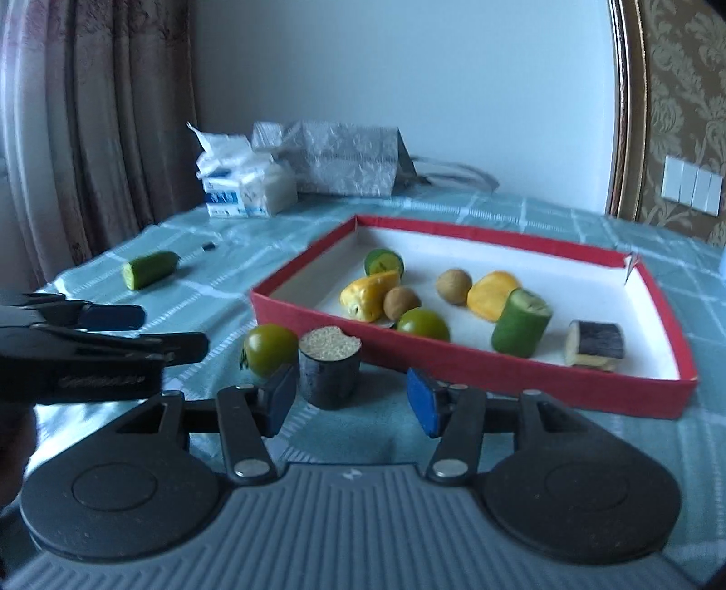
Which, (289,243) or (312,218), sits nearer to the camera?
(289,243)

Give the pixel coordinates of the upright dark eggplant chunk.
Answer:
(329, 370)

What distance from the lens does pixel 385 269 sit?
28.0 cm

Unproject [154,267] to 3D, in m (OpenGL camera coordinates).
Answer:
(-0.217, 0.024, -0.331)

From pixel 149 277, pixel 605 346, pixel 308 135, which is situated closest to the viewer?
pixel 605 346

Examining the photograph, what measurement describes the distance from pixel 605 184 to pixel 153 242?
2.849 ft

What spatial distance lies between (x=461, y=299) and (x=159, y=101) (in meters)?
1.04

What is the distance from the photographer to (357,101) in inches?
30.59

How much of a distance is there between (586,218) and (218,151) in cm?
62.4

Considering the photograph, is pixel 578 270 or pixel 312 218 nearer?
pixel 578 270

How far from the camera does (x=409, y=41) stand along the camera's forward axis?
64.3cm

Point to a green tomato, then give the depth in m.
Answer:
[269,348], 0.198 m

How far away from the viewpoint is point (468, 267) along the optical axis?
317 millimetres

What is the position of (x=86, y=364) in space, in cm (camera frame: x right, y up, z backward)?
(-10.2, -2.9, -9.9)

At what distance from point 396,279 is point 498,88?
0.63 m

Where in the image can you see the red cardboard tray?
(499, 370)

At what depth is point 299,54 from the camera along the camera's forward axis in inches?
30.52

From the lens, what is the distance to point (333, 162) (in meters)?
0.56

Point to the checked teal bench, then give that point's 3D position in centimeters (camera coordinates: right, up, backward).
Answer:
(182, 295), at (-16.9, -0.6, -31.1)

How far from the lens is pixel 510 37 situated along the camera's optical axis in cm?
53.1

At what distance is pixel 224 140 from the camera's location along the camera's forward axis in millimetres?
476
